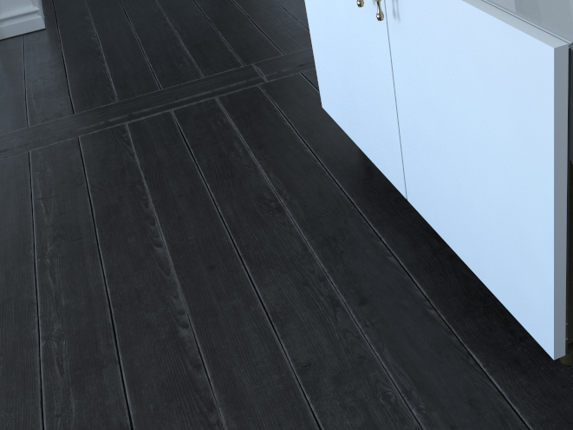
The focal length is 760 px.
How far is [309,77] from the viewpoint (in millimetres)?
2850

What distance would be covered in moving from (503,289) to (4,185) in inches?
68.0

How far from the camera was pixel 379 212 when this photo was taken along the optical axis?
206cm

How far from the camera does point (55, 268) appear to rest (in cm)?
211

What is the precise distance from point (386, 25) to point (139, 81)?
1683 mm

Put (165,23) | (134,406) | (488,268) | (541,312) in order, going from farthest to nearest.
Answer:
(165,23) → (134,406) → (488,268) → (541,312)

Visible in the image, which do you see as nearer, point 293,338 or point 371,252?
point 293,338

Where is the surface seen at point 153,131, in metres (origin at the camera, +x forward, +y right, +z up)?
(2.70, -0.47, 0.30)

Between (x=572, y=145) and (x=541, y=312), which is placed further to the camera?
(x=572, y=145)

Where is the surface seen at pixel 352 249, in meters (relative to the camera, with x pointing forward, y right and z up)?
(1.95, 0.17, -0.09)

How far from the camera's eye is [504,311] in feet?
5.50

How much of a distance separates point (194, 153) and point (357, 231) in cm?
75

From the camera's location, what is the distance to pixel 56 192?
2455mm

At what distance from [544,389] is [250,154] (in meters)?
1.25

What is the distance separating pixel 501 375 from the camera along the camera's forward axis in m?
1.54

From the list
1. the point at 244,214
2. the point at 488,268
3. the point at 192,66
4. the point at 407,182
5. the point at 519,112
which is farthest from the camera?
the point at 192,66

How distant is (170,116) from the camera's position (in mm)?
2773

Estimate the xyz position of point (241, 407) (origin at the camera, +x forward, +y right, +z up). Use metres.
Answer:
(1.60, -0.09, -0.39)

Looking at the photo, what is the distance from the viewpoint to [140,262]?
6.78 feet

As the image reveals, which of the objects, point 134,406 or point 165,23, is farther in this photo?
point 165,23

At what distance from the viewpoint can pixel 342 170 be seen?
2269 mm

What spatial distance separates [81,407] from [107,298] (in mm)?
360

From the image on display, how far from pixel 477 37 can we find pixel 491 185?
0.29 m
